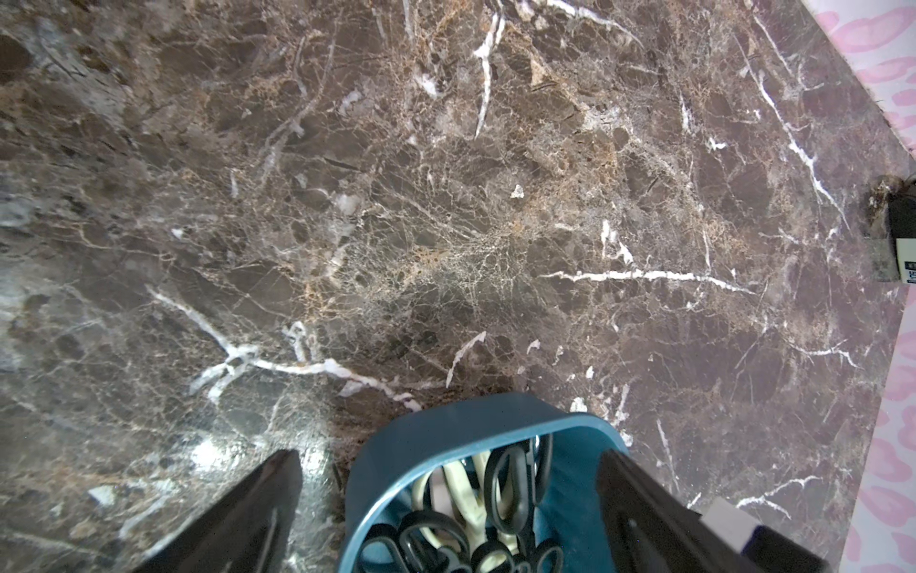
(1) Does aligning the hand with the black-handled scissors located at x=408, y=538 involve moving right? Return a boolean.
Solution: False
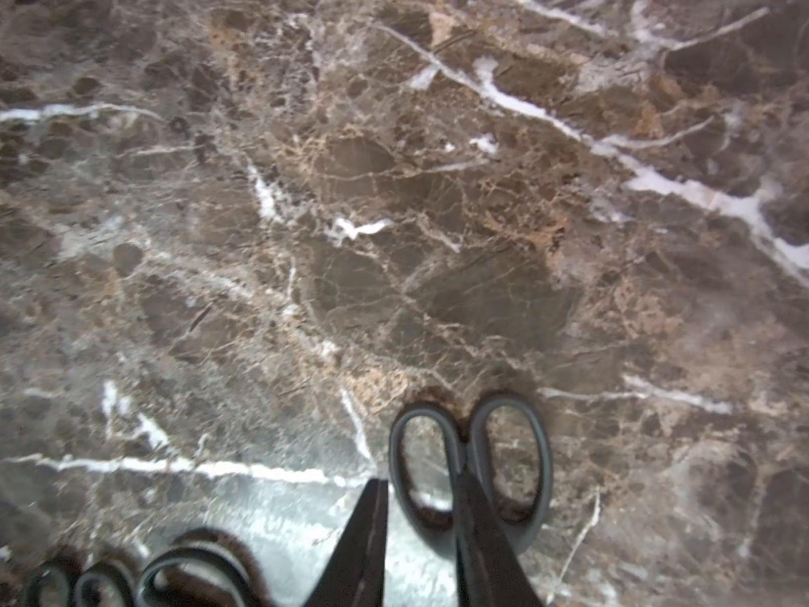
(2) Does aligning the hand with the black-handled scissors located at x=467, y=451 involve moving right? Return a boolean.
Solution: True
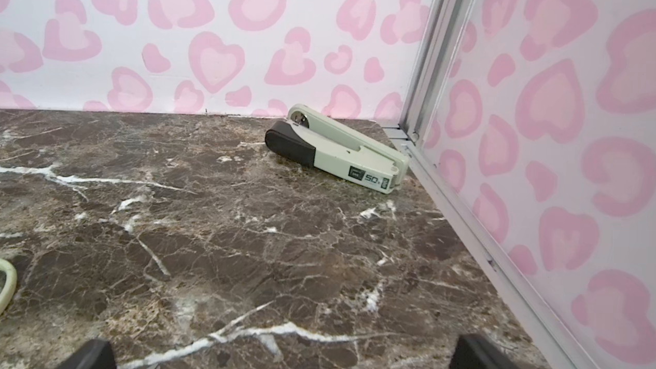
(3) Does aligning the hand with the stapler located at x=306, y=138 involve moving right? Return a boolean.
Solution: True
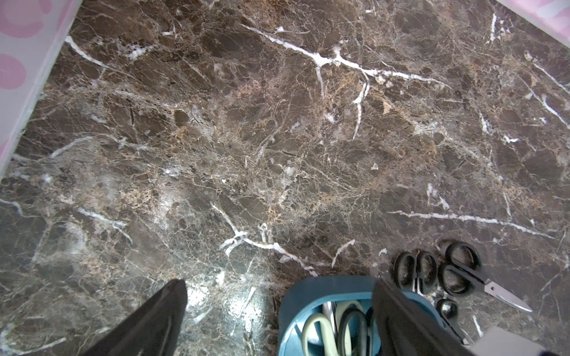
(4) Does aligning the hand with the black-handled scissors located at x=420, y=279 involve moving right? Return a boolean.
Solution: True
